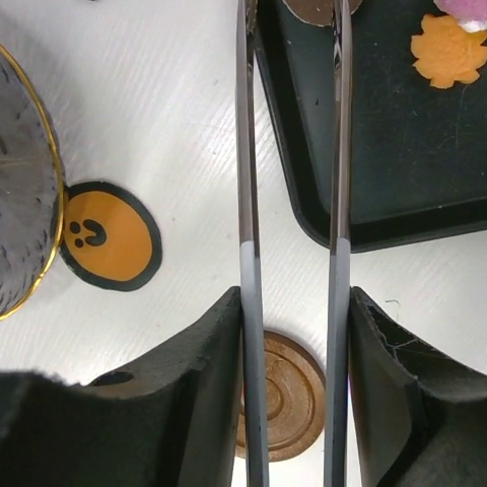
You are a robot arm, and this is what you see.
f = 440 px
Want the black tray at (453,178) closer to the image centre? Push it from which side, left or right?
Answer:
Right.
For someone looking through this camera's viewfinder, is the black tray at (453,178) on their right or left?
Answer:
Right.
